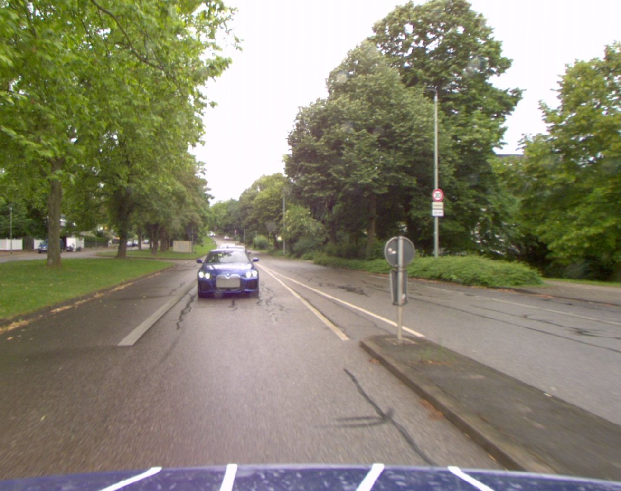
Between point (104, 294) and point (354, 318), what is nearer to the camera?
point (354, 318)

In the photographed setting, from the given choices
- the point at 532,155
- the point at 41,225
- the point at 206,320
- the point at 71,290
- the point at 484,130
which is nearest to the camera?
the point at 206,320

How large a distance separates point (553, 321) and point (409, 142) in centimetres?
1688

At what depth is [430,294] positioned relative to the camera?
52.2 ft

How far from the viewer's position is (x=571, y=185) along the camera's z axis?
21733 millimetres

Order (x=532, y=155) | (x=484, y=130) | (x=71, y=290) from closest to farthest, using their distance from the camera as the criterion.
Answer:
(x=71, y=290)
(x=532, y=155)
(x=484, y=130)

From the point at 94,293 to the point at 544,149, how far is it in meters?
21.0

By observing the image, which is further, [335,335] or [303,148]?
[303,148]

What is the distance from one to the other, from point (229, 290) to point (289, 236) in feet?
117

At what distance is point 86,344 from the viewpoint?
22.9 feet

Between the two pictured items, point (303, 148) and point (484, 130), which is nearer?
point (303, 148)

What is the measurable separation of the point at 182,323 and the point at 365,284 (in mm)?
11251

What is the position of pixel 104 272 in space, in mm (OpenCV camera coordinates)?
(-10523, 1352, 20296)

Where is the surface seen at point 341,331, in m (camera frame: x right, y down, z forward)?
(0.47, 1.61, 8.33)

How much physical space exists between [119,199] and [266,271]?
43.9 ft

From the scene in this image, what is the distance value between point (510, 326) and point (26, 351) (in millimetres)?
9395

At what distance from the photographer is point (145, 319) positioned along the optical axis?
9476 millimetres

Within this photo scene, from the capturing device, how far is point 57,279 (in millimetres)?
15724

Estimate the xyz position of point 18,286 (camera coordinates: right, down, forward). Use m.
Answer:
(-10.10, 1.41, 13.27)

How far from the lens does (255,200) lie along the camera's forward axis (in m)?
65.9

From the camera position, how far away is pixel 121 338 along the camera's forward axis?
7.46m

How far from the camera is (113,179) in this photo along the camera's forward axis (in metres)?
28.1

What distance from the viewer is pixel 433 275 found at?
2092 cm
